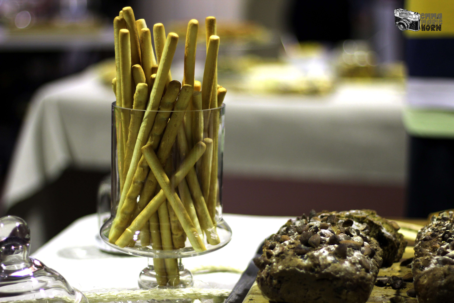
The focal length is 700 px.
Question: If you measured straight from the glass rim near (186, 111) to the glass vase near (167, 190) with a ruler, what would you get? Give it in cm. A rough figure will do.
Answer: 8

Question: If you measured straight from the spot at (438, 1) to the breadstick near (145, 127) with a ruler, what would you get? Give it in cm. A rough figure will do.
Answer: 55

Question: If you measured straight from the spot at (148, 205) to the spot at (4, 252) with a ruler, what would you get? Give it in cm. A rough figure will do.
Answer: 14

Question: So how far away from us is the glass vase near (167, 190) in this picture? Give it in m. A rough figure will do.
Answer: 0.70

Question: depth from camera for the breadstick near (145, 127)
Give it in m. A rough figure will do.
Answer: 0.71

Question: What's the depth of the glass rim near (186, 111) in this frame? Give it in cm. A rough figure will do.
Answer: 70

